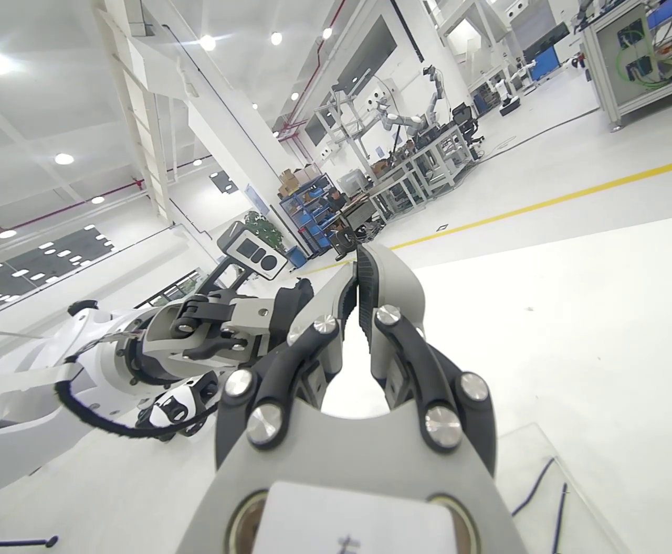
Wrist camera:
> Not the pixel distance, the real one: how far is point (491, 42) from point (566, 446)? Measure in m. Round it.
7.2 m
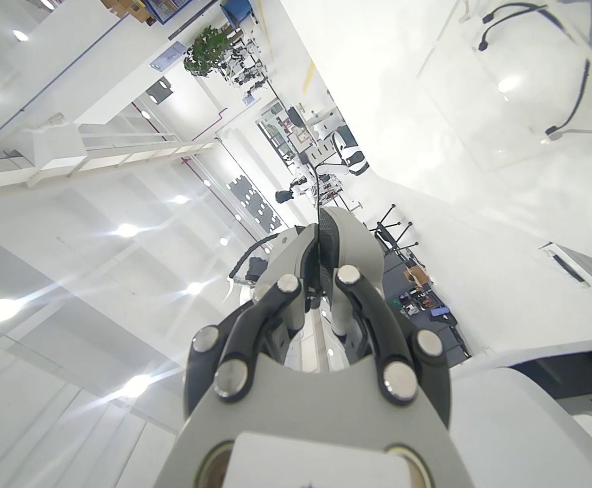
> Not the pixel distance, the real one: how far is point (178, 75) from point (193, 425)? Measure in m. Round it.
7.7 m
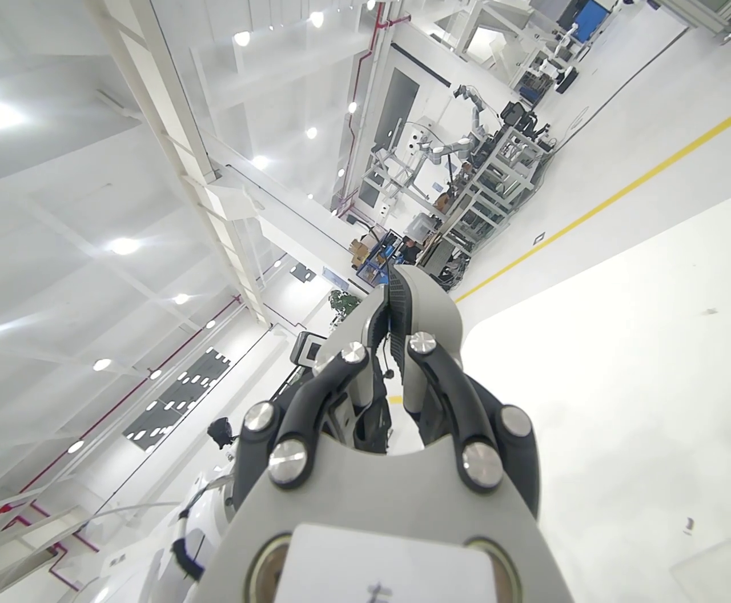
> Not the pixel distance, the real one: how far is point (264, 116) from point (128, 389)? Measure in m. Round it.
5.8 m
